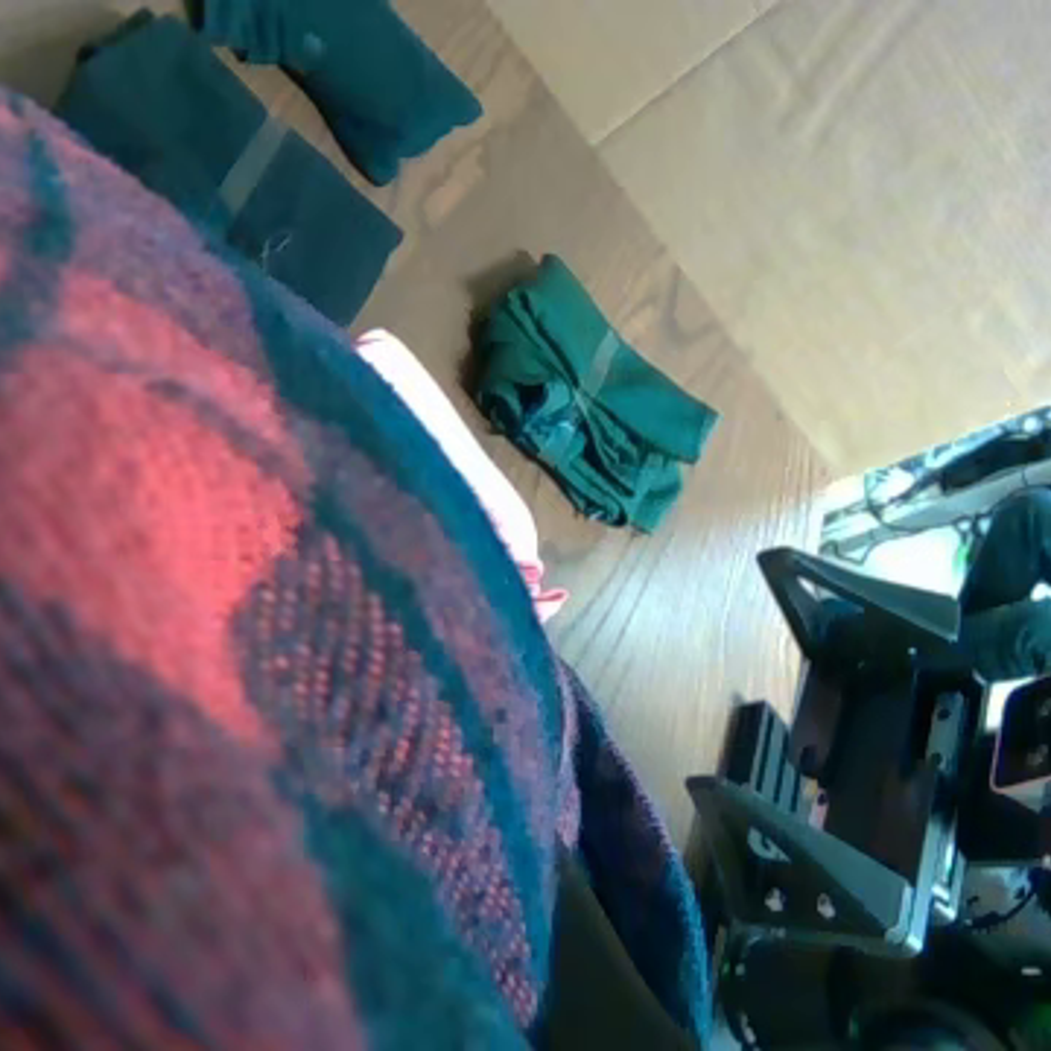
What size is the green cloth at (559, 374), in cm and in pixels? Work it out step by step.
Actual size ≈ 17.9 cm
Edges: (494, 309), (678, 493)
Size in the image = √((678 − 494)² + (493 − 309)²) = 260 px
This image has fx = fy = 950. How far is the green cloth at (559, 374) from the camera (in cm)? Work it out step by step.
Distance from the camera = focal length × actual size ÷ size in the image = 950 × 17.9 ÷ 260 = 65.4 cm
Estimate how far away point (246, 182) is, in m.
0.440
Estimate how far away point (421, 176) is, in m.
0.636
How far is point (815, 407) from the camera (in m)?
0.892
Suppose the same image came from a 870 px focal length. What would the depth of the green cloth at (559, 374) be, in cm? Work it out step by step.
Distance from the camera = focal length × actual size ÷ size in the image = 870 × 17.9 ÷ 260 = 59.9 cm
